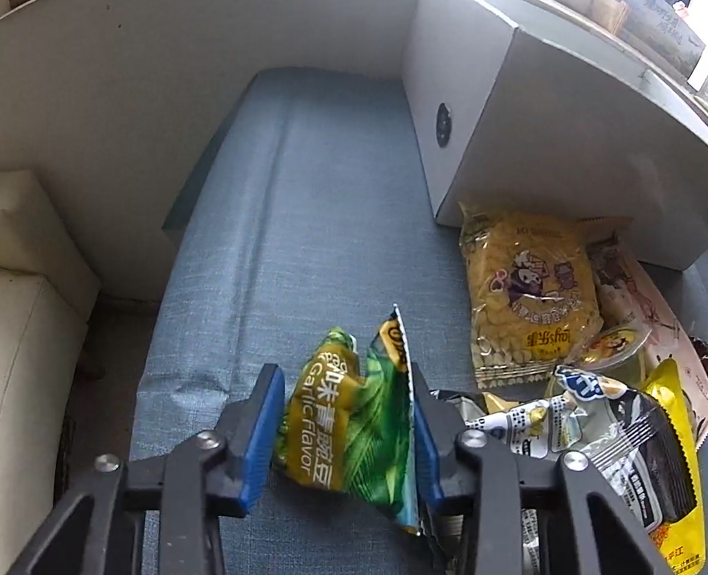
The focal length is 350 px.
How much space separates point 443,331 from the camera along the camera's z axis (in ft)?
0.53

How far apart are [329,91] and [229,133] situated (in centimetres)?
9.7

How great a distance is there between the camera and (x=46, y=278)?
0.42 metres

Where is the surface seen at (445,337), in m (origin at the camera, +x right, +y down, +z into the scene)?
(0.043, 0.024, 0.159)

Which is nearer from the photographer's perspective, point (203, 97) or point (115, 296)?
point (203, 97)

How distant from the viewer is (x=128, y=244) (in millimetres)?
514

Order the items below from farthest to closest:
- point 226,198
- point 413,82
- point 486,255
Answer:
point 413,82, point 226,198, point 486,255

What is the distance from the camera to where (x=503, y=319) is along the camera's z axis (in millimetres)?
149

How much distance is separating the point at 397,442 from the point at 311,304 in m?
0.08

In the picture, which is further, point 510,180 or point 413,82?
point 413,82

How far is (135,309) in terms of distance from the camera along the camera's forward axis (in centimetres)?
71.7

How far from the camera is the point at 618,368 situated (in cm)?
13.0

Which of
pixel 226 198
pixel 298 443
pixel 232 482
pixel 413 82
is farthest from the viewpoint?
pixel 413 82

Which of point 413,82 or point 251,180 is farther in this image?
point 413,82

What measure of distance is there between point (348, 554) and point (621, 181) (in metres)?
0.23

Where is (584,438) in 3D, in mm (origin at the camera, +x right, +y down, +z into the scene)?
(93, 61, 109)

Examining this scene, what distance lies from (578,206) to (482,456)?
168 mm

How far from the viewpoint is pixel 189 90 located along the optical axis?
11.72 inches

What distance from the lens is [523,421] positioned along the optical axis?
0.369 feet

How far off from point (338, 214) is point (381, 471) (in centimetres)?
13.5

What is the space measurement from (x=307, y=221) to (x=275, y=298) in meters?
0.05

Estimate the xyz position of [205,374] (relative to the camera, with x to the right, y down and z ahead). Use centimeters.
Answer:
(-6.1, 3.6, 13.3)

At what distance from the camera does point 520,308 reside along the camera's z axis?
0.15 meters
